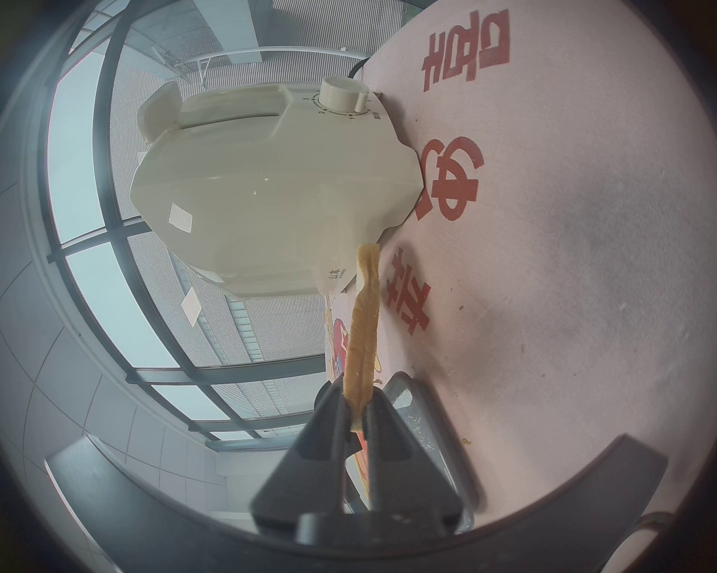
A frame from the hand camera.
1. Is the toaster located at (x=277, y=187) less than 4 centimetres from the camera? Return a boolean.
false
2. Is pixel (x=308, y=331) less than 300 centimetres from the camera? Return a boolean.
true
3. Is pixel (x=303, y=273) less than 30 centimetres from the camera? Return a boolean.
true
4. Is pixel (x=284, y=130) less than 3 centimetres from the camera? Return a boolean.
false
